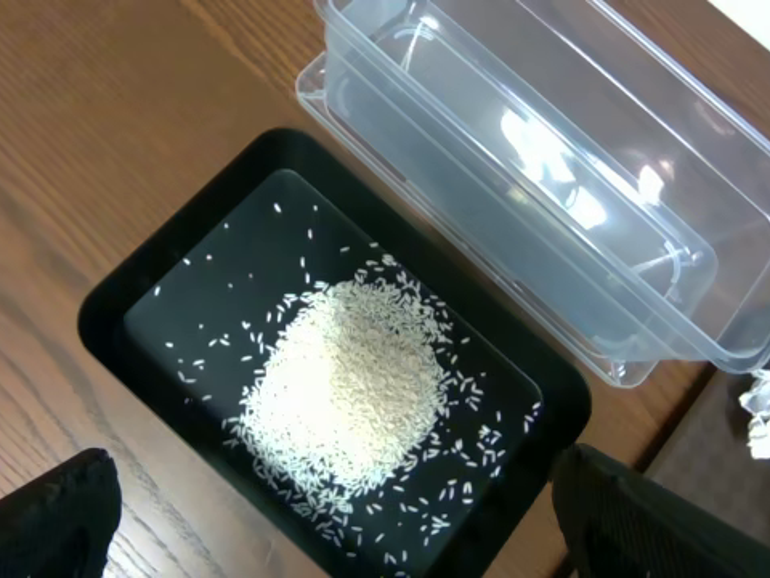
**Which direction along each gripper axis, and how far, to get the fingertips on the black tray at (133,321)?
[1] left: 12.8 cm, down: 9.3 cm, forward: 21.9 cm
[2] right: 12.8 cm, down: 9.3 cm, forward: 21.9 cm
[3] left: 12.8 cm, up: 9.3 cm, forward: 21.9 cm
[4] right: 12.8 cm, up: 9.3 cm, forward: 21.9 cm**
[1]

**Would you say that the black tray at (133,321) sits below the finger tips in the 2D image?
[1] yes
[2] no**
[2]

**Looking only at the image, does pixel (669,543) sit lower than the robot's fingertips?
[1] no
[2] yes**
[2]

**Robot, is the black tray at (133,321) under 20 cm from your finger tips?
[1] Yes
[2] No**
[2]

